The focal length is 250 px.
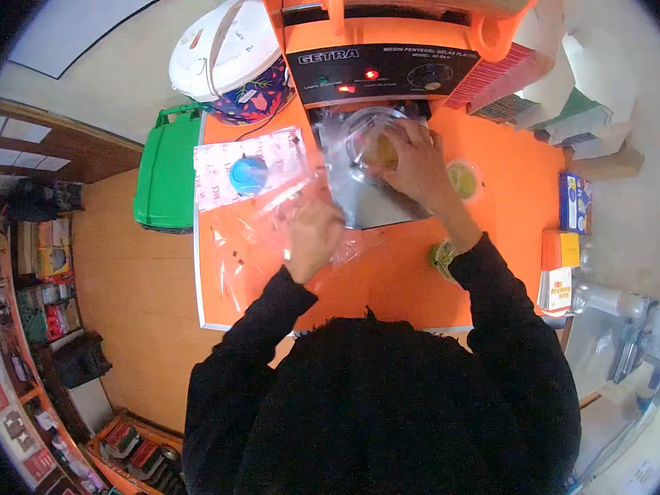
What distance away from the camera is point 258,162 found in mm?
547

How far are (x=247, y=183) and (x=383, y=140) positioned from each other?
34.1 centimetres

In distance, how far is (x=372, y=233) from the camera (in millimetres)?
556

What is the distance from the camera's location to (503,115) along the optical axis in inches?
18.04

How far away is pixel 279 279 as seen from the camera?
39.7 centimetres

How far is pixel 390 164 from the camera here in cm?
32.9

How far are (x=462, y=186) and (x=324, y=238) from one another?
0.30 meters

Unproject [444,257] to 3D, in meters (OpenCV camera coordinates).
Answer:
(0.216, 0.018, 0.447)

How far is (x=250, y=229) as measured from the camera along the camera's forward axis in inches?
21.91

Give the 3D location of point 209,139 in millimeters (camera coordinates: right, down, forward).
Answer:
(-308, -275, 551)

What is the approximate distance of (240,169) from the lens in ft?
1.79

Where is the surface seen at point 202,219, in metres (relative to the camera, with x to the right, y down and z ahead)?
(-0.307, -0.070, 0.554)

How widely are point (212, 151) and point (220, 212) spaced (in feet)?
0.50

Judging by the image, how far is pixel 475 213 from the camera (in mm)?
566

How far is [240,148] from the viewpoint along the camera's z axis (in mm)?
538
